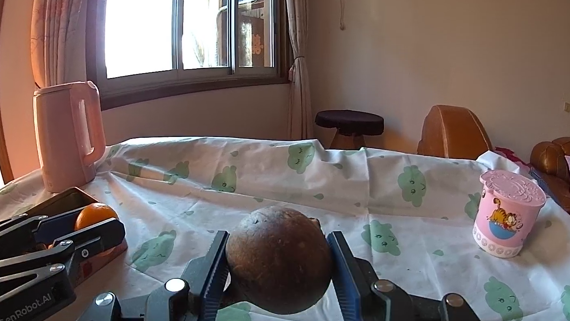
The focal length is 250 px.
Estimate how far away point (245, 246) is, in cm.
9.3
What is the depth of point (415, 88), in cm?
194.9
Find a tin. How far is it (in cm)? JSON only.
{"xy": [68, 200], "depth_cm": 27.6}
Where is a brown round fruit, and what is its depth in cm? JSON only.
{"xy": [279, 261], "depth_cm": 8.8}
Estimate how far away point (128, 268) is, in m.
0.214
